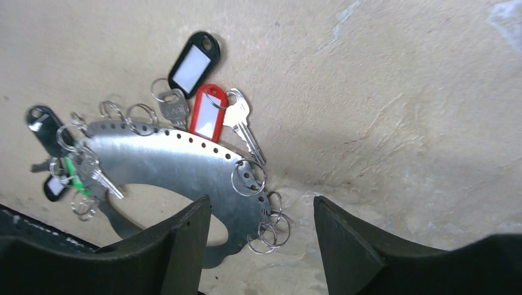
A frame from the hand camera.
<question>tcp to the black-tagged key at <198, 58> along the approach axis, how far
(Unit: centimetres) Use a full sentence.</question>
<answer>Measured along the approach axis, the fingertips are short of the black-tagged key at <198, 58> by 7.2 centimeters.</answer>
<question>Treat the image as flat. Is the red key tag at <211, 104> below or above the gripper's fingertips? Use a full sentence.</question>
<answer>The red key tag at <211, 104> appears above the gripper's fingertips in the image.</answer>
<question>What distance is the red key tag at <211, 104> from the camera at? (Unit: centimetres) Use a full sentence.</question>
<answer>The distance between the lens and the red key tag at <211, 104> is 17.2 centimeters.</answer>
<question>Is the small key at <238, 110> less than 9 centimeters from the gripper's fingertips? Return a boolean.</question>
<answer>True</answer>
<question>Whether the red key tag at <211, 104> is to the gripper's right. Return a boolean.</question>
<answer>False</answer>
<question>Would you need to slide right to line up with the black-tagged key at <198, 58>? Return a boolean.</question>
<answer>False</answer>
